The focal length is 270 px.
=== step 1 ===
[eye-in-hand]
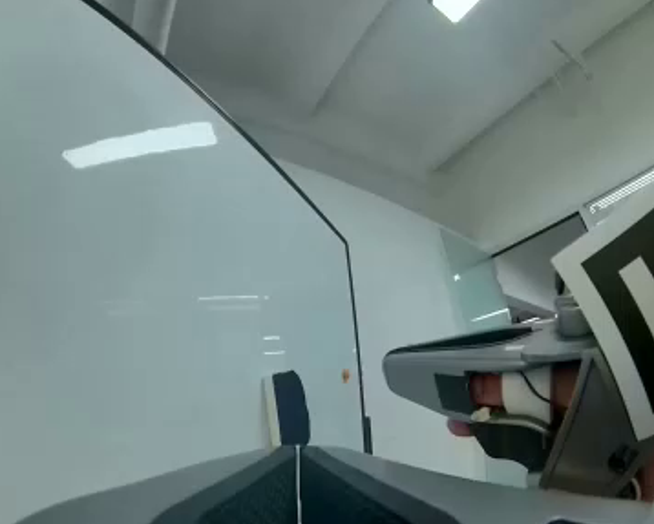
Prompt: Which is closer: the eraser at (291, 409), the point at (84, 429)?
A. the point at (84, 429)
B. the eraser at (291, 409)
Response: A

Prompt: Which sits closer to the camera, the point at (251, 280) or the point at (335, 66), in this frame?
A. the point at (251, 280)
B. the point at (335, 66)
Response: A

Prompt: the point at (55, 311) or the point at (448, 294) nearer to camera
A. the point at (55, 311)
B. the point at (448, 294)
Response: A

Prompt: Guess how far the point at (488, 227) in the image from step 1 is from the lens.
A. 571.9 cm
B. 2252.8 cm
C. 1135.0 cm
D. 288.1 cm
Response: D

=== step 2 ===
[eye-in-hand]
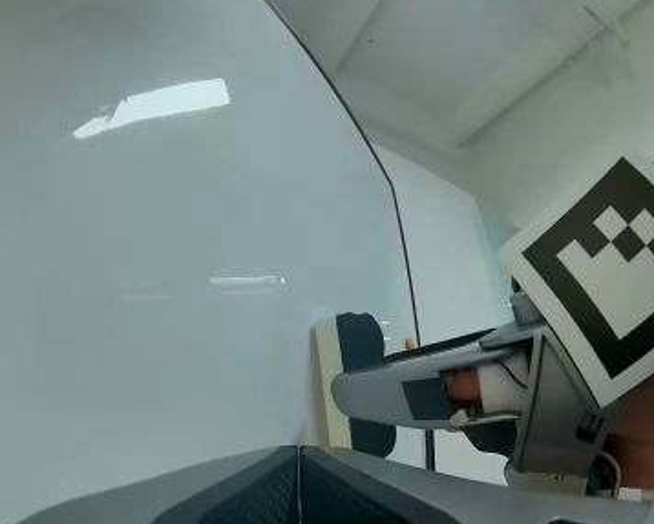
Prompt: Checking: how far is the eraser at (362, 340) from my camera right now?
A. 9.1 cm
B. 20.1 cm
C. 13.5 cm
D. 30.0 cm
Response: B

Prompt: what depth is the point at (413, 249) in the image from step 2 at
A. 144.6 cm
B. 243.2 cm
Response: A

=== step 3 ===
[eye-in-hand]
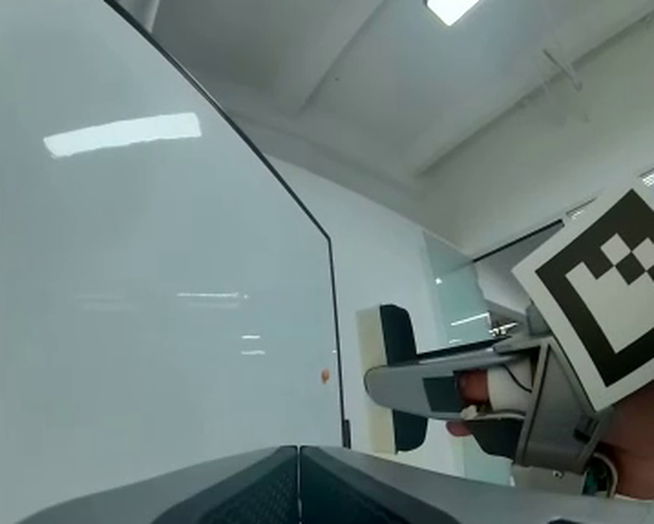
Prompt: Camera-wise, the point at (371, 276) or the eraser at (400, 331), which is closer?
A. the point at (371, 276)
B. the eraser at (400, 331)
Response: B

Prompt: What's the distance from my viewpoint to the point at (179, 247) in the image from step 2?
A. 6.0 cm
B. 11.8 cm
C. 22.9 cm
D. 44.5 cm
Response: B

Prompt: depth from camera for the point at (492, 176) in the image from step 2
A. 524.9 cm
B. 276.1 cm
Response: B

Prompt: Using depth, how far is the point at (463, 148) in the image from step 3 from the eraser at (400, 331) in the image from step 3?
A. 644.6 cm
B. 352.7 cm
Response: B

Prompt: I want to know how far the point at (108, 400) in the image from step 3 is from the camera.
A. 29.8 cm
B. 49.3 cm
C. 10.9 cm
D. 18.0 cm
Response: D

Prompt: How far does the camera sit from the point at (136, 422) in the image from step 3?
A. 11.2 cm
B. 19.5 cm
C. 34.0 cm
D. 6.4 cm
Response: B

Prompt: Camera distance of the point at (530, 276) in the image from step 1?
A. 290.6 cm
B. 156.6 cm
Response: A

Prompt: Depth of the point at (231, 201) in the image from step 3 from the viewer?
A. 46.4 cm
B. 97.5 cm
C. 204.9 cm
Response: A

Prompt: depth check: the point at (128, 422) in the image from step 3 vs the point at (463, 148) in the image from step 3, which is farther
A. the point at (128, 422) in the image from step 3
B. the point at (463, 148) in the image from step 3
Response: B

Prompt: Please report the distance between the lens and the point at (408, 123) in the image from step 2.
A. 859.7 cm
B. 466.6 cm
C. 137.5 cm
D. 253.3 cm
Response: D

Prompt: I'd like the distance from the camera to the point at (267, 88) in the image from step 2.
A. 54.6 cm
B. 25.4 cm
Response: B

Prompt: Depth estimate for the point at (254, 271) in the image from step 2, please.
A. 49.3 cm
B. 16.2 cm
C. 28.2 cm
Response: B

